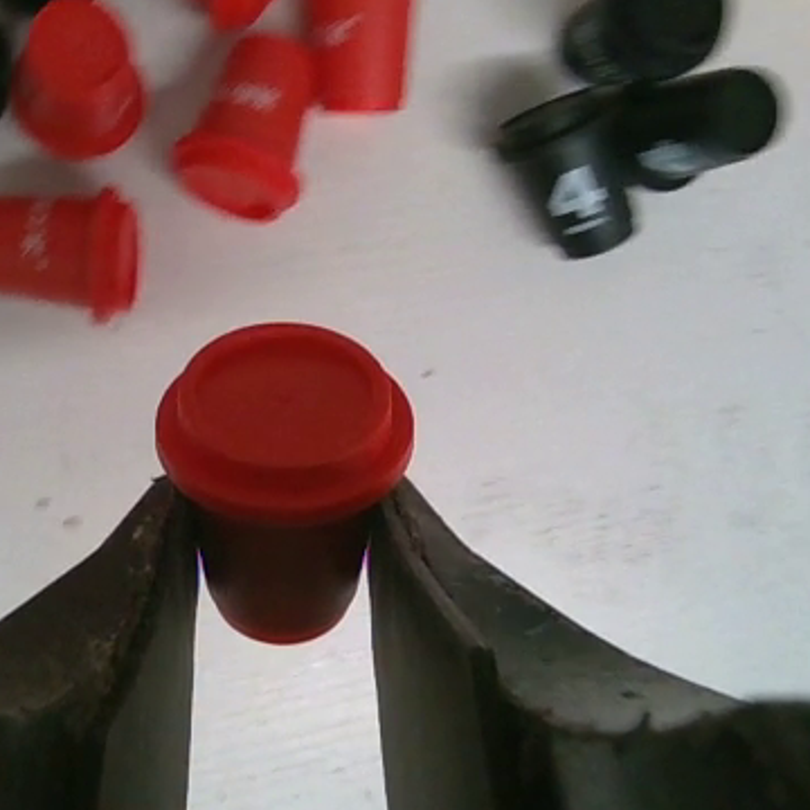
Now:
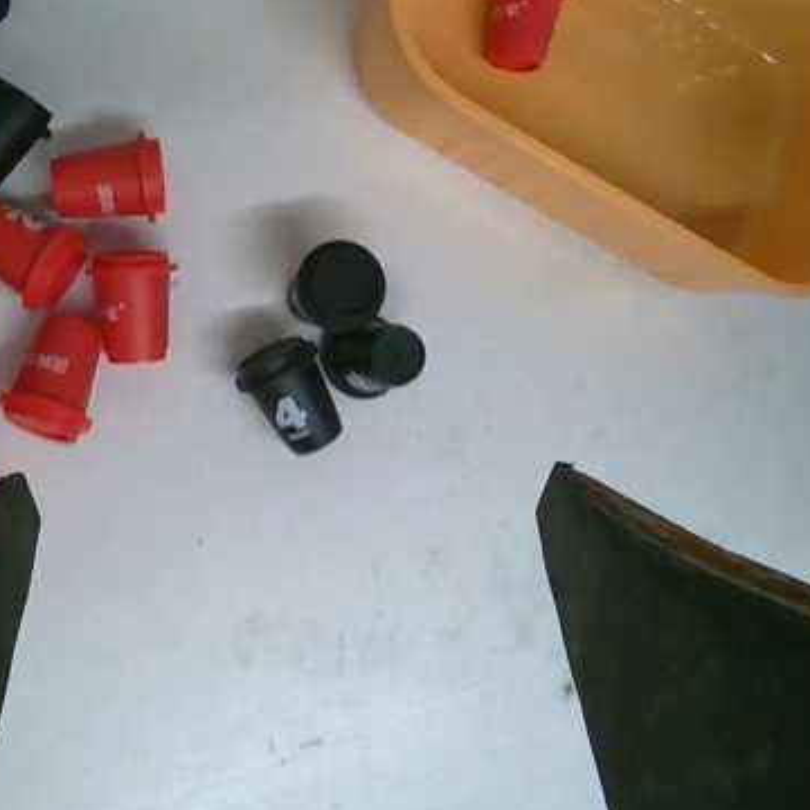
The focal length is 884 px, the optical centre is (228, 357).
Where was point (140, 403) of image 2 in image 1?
[356, 177]
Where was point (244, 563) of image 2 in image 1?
[483, 407]
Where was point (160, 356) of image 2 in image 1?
[394, 107]
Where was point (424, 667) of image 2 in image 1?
[707, 560]
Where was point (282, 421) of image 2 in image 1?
[560, 207]
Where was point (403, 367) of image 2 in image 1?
[749, 133]
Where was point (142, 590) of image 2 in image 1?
hidden
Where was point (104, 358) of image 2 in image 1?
[316, 105]
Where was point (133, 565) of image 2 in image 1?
hidden
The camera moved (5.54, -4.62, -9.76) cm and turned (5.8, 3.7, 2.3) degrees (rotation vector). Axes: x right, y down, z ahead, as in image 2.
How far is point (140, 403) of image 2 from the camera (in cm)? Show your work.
Match in image 1: (356, 177)
Lens distortion: small
With the camera's turn undone = (356, 177) rotated by (-5.8, -3.7, -2.3) degrees = (291, 266)
Shift in x = 291 - 140 = 151 px
Pixels from centre = 291 - 228 = 63 px
Depth = (focal length * move right - pixels from centre * move ahead) / shift = (884 * 5.54 - 63 * (-9.76)) / 151 = (4897.36 - (-614.88)) / 151 = 5512.24 / 151 = 36.5 cm
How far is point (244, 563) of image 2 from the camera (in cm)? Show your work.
Match in image 1: (483, 407)
Lens distortion: small
With the camera's turn undone = (483, 407) rotated by (-5.8, -3.7, -2.3) degrees = (428, 487)
Shift in x = 428 - 244 = 184 px
Pixels from centre = 428 - 228 = 200 px
Depth = (focal length * move right - pixels from centre * move ahead) / shift = (884 * 5.54 - 200 * (-9.76)) / 184 = (4897.36 - (-1952)) / 184 = 6849.36 / 184 = 37.2 cm
